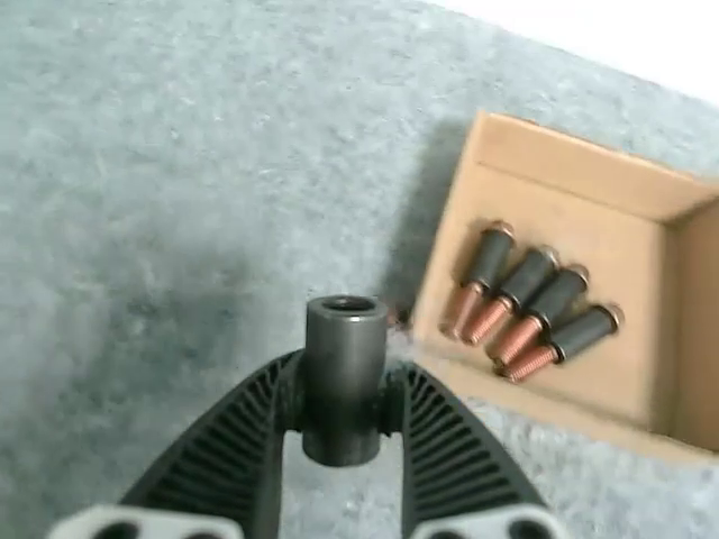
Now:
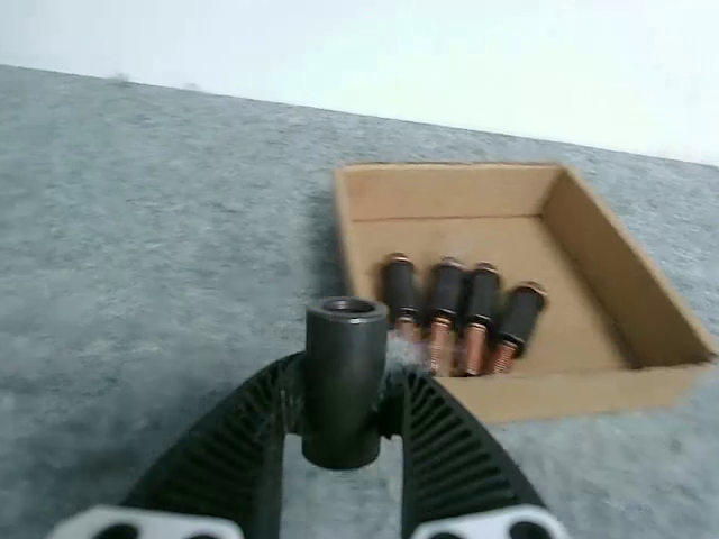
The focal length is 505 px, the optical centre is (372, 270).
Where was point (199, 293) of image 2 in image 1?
[307, 230]
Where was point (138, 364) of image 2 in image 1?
[251, 294]
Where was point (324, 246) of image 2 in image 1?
[428, 198]
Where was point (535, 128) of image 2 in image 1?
[688, 83]
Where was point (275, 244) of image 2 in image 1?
[382, 187]
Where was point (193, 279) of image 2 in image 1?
[303, 213]
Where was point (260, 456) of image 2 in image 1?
on the gripper
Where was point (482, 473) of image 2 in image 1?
on the gripper
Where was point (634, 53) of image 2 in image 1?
out of view
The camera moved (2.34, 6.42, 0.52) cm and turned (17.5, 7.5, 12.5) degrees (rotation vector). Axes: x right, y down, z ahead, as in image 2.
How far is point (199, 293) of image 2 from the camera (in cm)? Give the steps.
In image 1: (307, 230)
Lens distortion: small
With the camera's turn undone = (307, 230) rotated by (-17.5, -7.5, -12.5) degrees = (245, 410)
Disparity in y = 410 − 293 = 117 px
Pixels from centre = 410 − 270 = 140 px
Depth = (focal length × move down − pixels from centre × move ahead) / disparity = (505 × 6.42 − 140 × 0.52) / 117 = (3242.1 − 72.8) / 117 = 3169.3 / 117 = 27.1 cm
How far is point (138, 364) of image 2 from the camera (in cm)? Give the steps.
In image 1: (251, 294)
Lens distortion: small
With the camera's turn undone = (251, 294) rotated by (-17.5, -7.5, -12.5) degrees = (194, 497)
Disparity in y = 497 − 364 = 133 px
Pixels from centre = 497 − 270 = 227 px
Depth = (focal length × move down − pixels from centre × move ahead) / disparity = (505 × 6.42 − 227 × 0.52) / 133 = (3242.1 − 118.04) / 133 = 3124.06 / 133 = 23.5 cm
